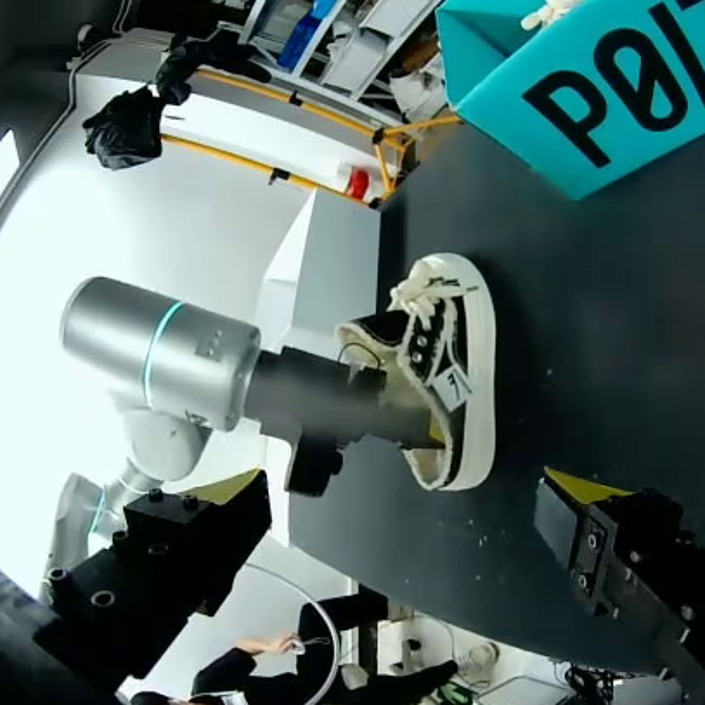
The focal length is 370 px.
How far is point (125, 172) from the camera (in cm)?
147.0
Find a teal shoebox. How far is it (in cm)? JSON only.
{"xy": [598, 120], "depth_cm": 20.8}
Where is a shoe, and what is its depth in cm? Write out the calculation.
Pixel: (432, 343)
Edge pixels: (395, 288), (494, 453)
Span in pixels = sqrt((494 - 395)^2 + (453 - 288)^2) = 192 px
Actual span: about 18.4 cm
Distance from the camera = focal length * actual span / span in pixels = 370 * 18.4 / 192 = 35.5 cm
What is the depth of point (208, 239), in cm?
173.6
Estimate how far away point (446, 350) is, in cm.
32.2
